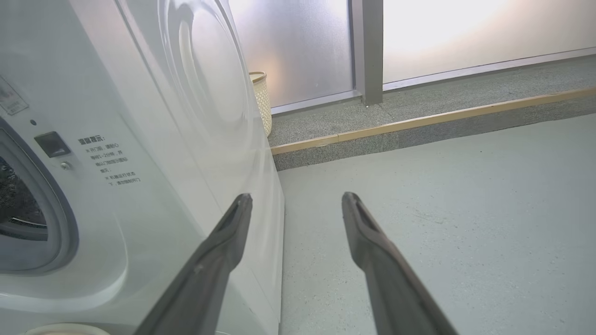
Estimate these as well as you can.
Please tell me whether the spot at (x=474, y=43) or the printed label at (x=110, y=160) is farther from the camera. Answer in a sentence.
Ranking the spot at (x=474, y=43) and the printed label at (x=110, y=160) by depth, the farther comes out as the spot at (x=474, y=43).
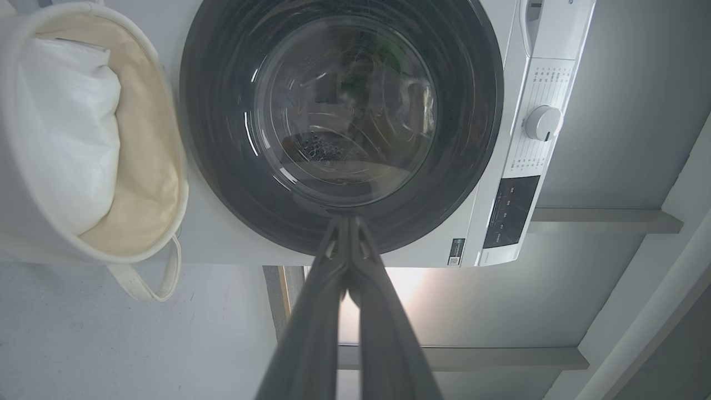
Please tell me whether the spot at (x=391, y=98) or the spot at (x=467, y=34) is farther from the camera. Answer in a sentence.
Ranking the spot at (x=391, y=98) and the spot at (x=467, y=34) by depth, the farther comes out as the spot at (x=391, y=98).
